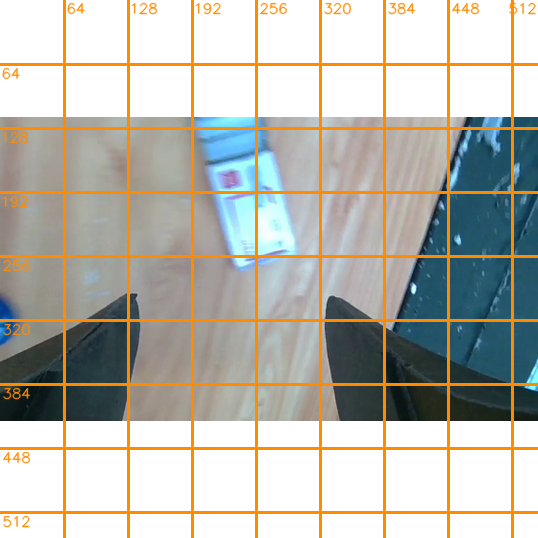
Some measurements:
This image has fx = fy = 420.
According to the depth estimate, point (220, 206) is 24.7 centimetres from the camera.
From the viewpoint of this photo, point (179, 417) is 30.5 centimetres away.
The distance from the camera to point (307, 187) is 26.3 centimetres.
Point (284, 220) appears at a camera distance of 25.7 centimetres.
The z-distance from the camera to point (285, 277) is 28.1 centimetres.
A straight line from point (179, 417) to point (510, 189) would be 27.8 centimetres long.
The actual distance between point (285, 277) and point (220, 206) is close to 6.9 centimetres.
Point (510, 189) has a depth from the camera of 28.5 centimetres.
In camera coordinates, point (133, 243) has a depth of 25.6 centimetres.
